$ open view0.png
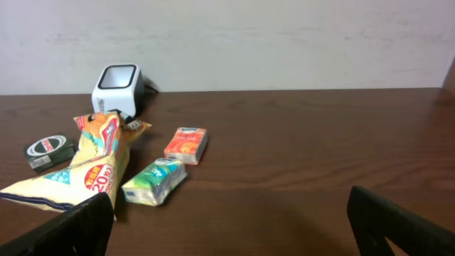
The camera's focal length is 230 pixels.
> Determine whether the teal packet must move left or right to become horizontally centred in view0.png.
Right.
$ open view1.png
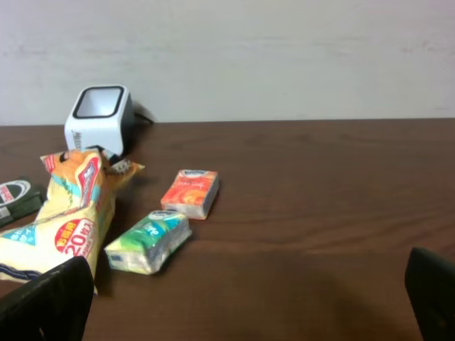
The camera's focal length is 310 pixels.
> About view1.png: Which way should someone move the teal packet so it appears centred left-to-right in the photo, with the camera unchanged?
Right.
